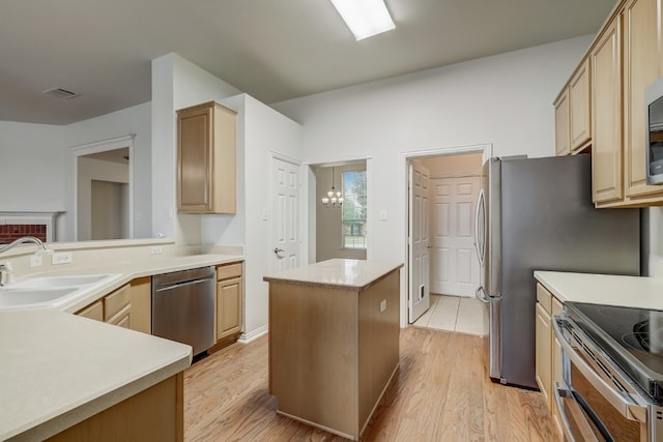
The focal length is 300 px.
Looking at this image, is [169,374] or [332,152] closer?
[169,374]

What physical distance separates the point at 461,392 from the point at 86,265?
3.06 metres

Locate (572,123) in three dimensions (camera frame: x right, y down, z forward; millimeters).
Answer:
(1859, -752, 2316)

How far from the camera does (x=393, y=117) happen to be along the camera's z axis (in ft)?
11.8

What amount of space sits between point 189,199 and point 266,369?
1.82 metres

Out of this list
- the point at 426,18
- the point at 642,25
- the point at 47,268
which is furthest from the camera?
the point at 426,18

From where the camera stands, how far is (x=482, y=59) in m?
3.17

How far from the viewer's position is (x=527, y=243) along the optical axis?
2156mm

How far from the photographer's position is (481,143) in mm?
3166

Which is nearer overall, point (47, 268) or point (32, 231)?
point (47, 268)

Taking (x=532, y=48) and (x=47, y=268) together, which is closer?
(x=47, y=268)

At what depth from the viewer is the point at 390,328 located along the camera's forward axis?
7.50ft

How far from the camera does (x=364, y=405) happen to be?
69.8 inches

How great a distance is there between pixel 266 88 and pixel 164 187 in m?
1.81

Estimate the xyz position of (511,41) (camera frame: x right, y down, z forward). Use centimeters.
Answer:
(172, -172, 288)

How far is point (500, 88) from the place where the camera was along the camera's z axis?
3.10 meters

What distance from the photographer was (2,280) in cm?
172

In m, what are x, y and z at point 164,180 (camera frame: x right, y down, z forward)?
(-1.77, -0.43, 3.17)

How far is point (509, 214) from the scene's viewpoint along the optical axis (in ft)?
7.22

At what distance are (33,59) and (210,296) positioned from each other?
10.1 ft

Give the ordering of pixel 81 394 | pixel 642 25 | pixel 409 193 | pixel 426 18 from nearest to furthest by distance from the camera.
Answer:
1. pixel 81 394
2. pixel 642 25
3. pixel 426 18
4. pixel 409 193

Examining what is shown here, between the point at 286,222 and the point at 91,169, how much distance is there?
377 cm

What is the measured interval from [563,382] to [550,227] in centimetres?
112
